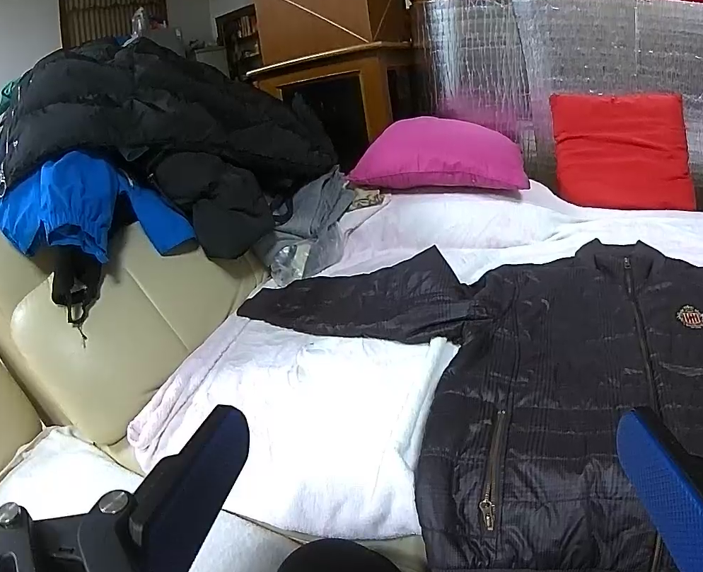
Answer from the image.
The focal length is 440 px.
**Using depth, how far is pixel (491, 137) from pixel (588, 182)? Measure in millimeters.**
284 millimeters

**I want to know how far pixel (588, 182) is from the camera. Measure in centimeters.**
98.1 centimeters

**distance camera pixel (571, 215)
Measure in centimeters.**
88.5 centimeters

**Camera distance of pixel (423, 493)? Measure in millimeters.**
381 millimeters

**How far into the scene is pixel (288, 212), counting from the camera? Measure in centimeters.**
92.4 centimeters

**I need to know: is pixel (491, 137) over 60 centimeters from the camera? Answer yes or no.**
yes

